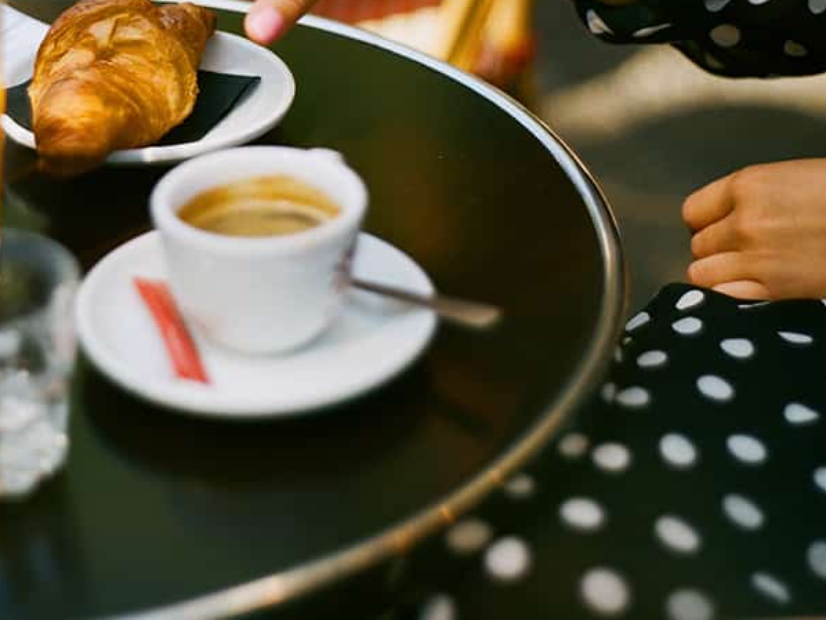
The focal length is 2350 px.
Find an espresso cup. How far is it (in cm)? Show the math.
Pixel: (260, 243)
Edge pixels: (218, 343), (296, 149)
Span in pixels = sqrt((296 - 218)^2 + (343 - 149)^2) = 209 px
Physical span: about 7.3 cm
Depth = focal length * physical span / span in pixels = 2350 * 7.3 / 209 = 82.1 cm
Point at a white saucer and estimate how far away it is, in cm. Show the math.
Pixel: (253, 377)
Edge pixels: (79, 338), (427, 341)
Span in pixels = sqrt((427 - 79)^2 + (341 - 338)^2) = 348 px
Physical span: about 12.4 cm
Depth = focal length * physical span / span in pixels = 2350 * 12.4 / 348 = 83.7 cm
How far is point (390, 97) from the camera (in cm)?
106.3
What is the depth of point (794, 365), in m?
0.966
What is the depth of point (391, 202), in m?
0.961
